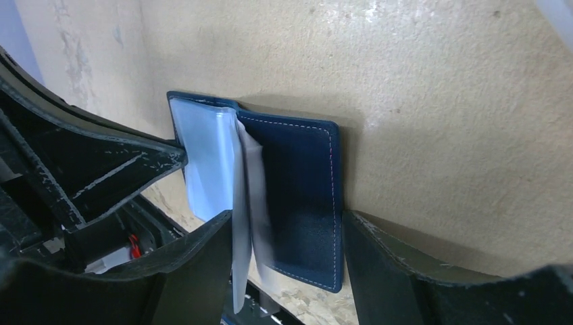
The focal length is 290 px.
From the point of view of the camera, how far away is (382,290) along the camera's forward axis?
0.083m

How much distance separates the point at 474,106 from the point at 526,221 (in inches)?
1.71

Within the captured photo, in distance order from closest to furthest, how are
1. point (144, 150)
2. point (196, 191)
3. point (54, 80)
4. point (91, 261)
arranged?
1. point (144, 150)
2. point (196, 191)
3. point (91, 261)
4. point (54, 80)

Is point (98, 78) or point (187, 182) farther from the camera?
point (98, 78)

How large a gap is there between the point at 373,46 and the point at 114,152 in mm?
165

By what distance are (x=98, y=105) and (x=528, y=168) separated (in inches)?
15.83

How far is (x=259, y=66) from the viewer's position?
0.156 meters

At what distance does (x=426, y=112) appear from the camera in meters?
0.109

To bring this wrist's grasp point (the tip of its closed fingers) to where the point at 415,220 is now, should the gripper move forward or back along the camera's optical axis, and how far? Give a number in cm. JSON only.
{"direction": "back", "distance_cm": 2.1}

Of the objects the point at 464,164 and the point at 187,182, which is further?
the point at 187,182

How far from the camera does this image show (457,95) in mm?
100

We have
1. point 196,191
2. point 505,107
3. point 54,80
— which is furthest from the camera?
point 54,80

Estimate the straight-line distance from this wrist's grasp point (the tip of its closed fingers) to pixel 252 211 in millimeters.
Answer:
50

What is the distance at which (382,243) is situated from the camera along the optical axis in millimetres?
96

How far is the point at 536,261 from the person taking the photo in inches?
4.01

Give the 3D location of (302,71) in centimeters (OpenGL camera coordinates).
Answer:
(0.5, 4.5, -13.9)

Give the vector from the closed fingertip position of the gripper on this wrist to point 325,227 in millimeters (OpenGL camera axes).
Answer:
(20, -7, -10)

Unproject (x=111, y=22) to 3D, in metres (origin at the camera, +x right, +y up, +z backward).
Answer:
(-0.157, 0.125, -0.251)

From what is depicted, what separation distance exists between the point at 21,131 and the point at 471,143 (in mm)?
200

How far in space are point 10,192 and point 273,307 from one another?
18.6 cm

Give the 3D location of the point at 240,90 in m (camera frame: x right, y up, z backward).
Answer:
(-0.030, 0.045, -0.172)

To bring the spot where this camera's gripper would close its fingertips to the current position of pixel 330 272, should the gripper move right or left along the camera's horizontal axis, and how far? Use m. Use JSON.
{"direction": "right", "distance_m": 0.024}

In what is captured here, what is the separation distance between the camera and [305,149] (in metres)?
0.147

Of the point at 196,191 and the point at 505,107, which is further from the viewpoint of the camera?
the point at 196,191

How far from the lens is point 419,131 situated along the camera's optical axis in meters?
0.113

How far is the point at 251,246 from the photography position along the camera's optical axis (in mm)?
207

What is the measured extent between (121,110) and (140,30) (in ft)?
0.356
